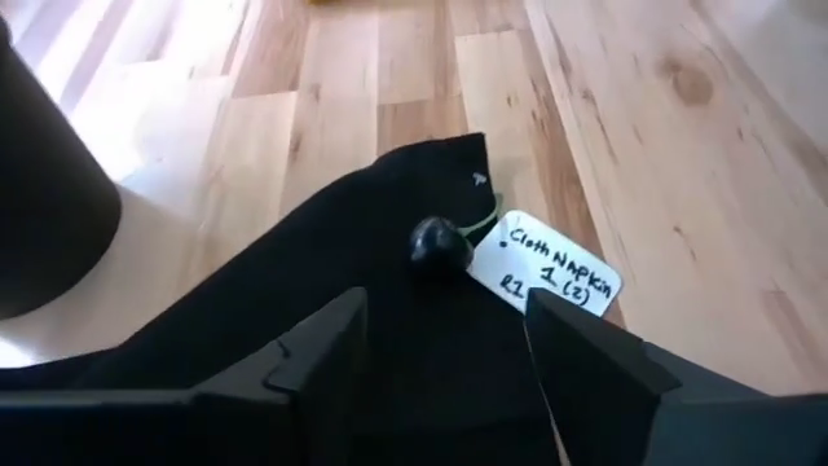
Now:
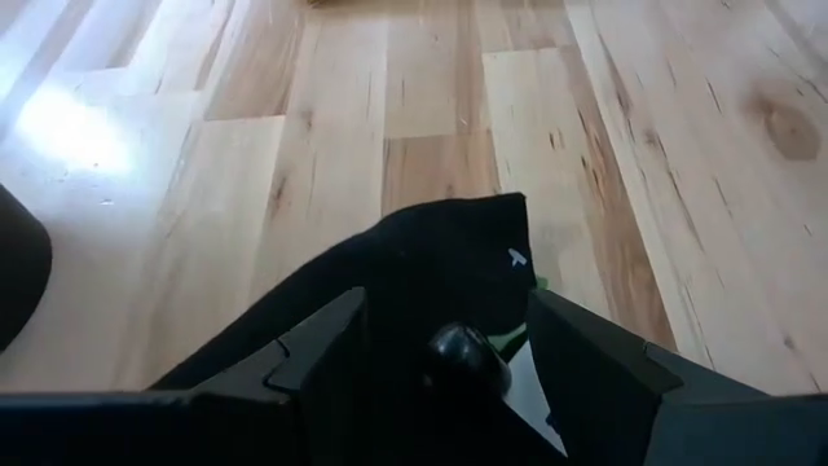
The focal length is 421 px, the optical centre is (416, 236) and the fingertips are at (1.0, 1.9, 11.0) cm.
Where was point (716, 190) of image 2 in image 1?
[632, 130]
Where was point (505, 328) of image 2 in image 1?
[470, 225]
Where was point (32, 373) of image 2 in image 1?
[113, 287]
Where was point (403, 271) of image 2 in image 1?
[393, 191]
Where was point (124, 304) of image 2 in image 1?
[182, 231]
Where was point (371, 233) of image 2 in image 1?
[369, 169]
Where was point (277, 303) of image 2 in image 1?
[298, 217]
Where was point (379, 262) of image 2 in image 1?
[375, 187]
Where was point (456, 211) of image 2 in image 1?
[433, 149]
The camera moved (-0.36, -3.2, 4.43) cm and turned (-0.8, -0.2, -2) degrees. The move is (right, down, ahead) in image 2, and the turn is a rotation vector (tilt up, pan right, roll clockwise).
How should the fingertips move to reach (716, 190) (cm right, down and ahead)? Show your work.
In image 1: (632, 130)
Lens distortion: small
With the camera's turn undone = (632, 130) rotated by (0.8, 0.2, 2) degrees = (638, 131)
Disparity in x = 638 − 716 = -78 px
Pixels from centre = 638 − 416 = 222 px
Depth = (focal length × move right − pixels from centre × move ahead) / disparity = (421 × (-0.36) − 222 × 4.43) / (-78) = (-151.56 − 983.46) / (-78) = -1135.02 / (-78) = 14.6 cm
Right of the camera = (x − centre x) × depth / focal length = (716 − 416) × 14.6 / 421 = 10.4 cm
Down from the camera = (y − centre y) × depth / focal length = (190 − 236) × 14.6 / 421 = -1.6 cm
Offset = (right, down, depth) − fingertips = (10.4, -1.6, 14.6) − (1.0, 1.9, 11.0) = (9.4, -3.5, 3.6) cm
Between the fingers? no
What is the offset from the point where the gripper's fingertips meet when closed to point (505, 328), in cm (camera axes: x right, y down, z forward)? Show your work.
In image 1: (470, 225)
Lens distortion: small
With the camera's turn undone = (470, 225) rotated by (0.8, 0.2, 2) degrees = (472, 221)
Disparity in y = 221 − 328 = -107 px
Pixels from centre = 221 − 236 = -15 px
Depth = (focal length × move down − pixels from centre × move ahead) / disparity = (421 × (-3.2) − (-15) × 4.43) / (-107) = (-1347.2 − (-66.45)) / (-107) = -1280.75 / (-107) = 12.0 cm
Right of the camera = (x − centre x) × depth / focal length = (505 − 416) × 12.0 / 421 = 2.5 cm
Down from the camera = (y − centre y) × depth / focal length = (328 − 236) × 12.0 / 421 = 2.6 cm
Offset = (right, down, depth) − fingertips = (2.5, 2.6, 12.0) − (1.0, 1.9, 11.0) = (1.5, 0.7, 1.0) cm
Between the fingers? maybe
